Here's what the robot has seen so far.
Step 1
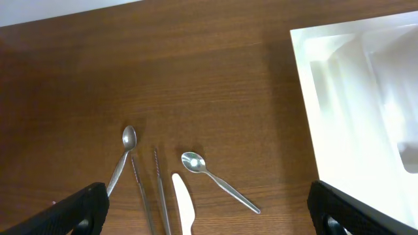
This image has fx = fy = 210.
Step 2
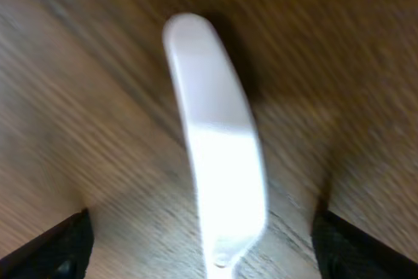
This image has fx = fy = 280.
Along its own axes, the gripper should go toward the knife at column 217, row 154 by 0 centimetres to the right and 3 centimetres up.
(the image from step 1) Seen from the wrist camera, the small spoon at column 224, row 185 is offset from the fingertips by 2 centimetres to the right.
